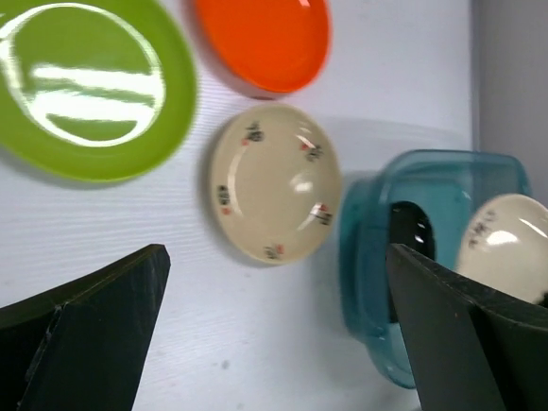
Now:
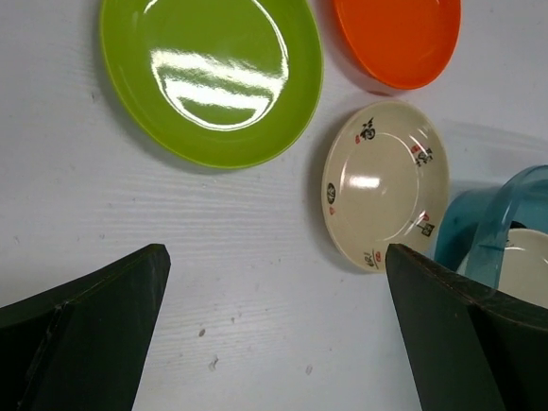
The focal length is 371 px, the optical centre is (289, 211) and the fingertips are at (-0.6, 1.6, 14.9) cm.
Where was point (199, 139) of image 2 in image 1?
[79, 156]
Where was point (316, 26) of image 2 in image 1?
[188, 43]
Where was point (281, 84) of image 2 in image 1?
[159, 98]
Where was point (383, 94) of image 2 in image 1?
[265, 99]
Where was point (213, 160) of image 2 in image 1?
[95, 174]
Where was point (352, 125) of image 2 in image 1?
[236, 129]
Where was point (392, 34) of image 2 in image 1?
[266, 43]
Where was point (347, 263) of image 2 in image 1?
[249, 259]
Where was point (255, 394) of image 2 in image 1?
[172, 396]
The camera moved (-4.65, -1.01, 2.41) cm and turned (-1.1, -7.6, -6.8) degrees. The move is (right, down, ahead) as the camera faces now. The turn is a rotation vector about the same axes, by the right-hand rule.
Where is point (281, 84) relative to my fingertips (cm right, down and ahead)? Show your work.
Same point in image 1: (159, 98)
Lens distortion: small
Without the rotation = (159, 98) rotated by (1.1, 7.6, 6.8) degrees = (225, 83)
Parallax in x = 225 − 281 = -56 px
Pixels from centre = 225 − 289 = -64 px
Depth = (focal length × move right − pixels from centre × move ahead) / parallax = (371 × (-4.65) − (-64) × 2.41) / (-56) = (-1725.15 − (-154.24)) / (-56) = -1570.91 / (-56) = 28.1 cm
Right of the camera = (x − centre x) × depth / focal length = (281 − 289) × 28.1 / 371 = -0.6 cm
Down from the camera = (y − centre y) × depth / focal length = (84 − 211) × 28.1 / 371 = -9.6 cm
From the fingertips = (right, down, depth) − fingertips = (-0.6, -9.6, 28.1) − (-0.6, 1.6, 14.9) = (0.0, -11.2, 13.2) cm
If I closed now, would that point be between the fingertips? no
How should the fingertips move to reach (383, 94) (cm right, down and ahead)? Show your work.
Same point in image 1: (265, 99)
Lens distortion: small
Without the rotation = (265, 99) rotated by (1.1, 7.6, 6.8) degrees = (328, 92)
Parallax in x = 328 − 383 = -55 px
Pixels from centre = 328 − 289 = 39 px
Depth = (focal length × move right − pixels from centre × move ahead) / parallax = (371 × (-4.65) − 39 × 2.41) / (-55) = (-1725.15 − 93.99) / (-55) = -1819.14 / (-55) = 33.1 cm
Right of the camera = (x − centre x) × depth / focal length = (383 − 289) × 33.1 / 371 = 8.4 cm
Down from the camera = (y − centre y) × depth / focal length = (94 − 211) × 33.1 / 371 = -10.4 cm
From the fingertips = (right, down, depth) − fingertips = (8.4, -10.4, 33.1) − (-0.6, 1.6, 14.9) = (9.0, -12.0, 18.2) cm
If I closed now, would that point be between the fingertips? no
